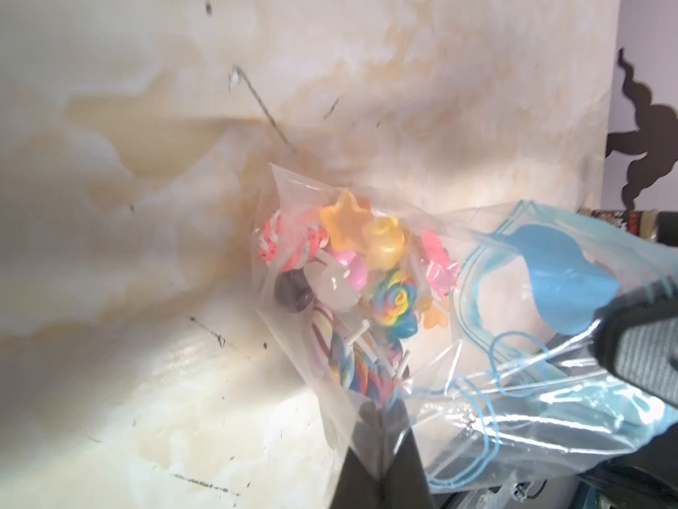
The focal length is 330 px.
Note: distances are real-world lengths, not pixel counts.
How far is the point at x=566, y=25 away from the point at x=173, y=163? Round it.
~38 centimetres
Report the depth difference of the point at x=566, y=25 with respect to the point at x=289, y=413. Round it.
The gap is 13 centimetres.
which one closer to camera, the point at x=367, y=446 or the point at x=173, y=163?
Going with the point at x=367, y=446.
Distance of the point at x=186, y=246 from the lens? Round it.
Estimated at 12 centimetres.
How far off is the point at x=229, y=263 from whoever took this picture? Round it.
Somewhere near 13 centimetres.
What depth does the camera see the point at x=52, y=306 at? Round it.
10 centimetres or so.
